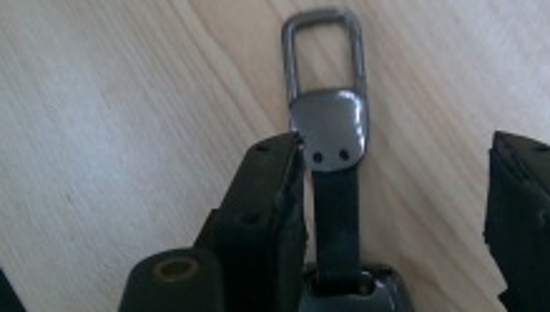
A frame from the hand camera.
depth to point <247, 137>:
154 millimetres
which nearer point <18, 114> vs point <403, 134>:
Point <403, 134>
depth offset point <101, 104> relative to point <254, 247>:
89 millimetres
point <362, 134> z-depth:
137 millimetres
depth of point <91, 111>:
164 millimetres
